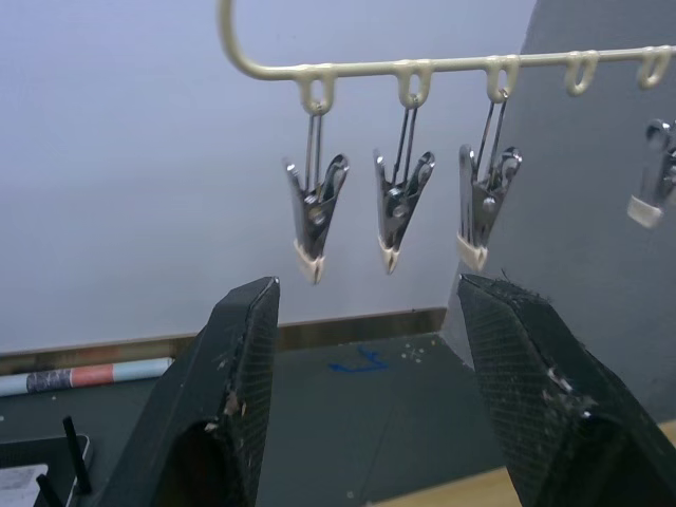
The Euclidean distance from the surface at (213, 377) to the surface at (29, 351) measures 118.5 cm.
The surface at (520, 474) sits 7.1 cm from the camera.
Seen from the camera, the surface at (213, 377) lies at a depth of 6.3 cm.
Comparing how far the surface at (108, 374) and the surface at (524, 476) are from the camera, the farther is the surface at (108, 374).
